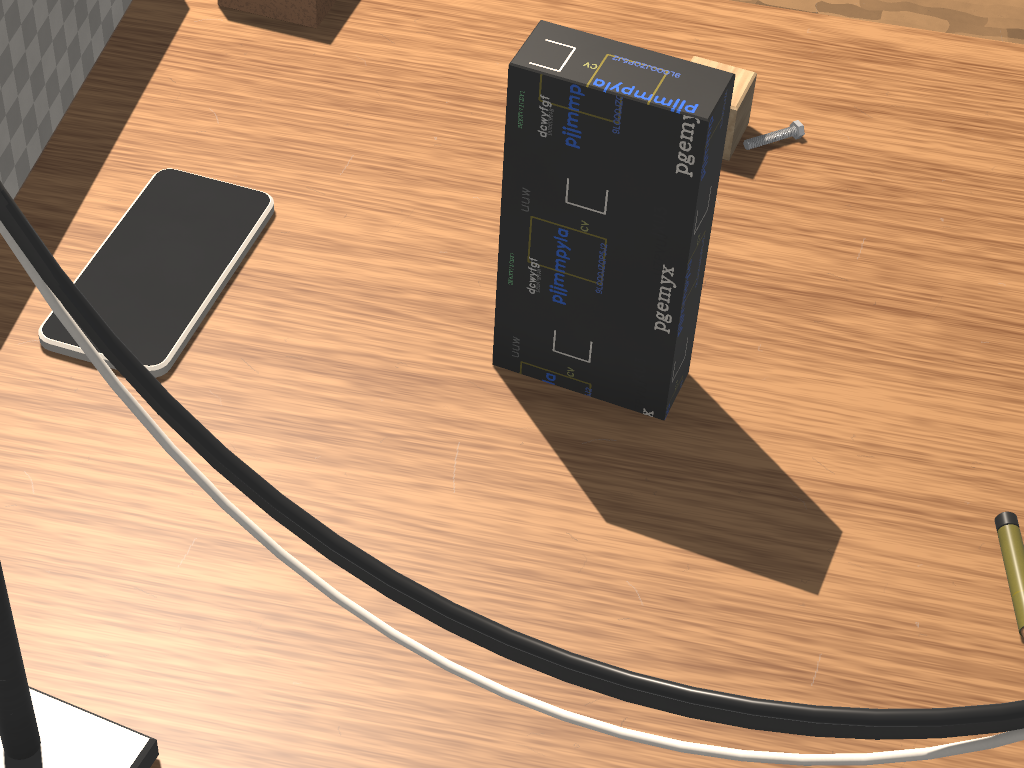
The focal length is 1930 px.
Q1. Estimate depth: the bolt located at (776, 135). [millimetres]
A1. The bolt located at (776, 135) appears at a camera distance of 1105 millimeters.

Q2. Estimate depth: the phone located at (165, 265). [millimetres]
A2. The phone located at (165, 265) appears at a camera distance of 1002 millimeters.

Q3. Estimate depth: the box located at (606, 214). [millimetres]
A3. The box located at (606, 214) appears at a camera distance of 876 millimeters.

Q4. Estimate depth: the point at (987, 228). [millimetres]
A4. The point at (987, 228) appears at a camera distance of 1066 millimeters.

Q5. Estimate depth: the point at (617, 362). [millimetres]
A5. The point at (617, 362) appears at a camera distance of 936 millimeters.

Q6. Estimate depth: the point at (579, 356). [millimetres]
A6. The point at (579, 356) appears at a camera distance of 943 millimeters.

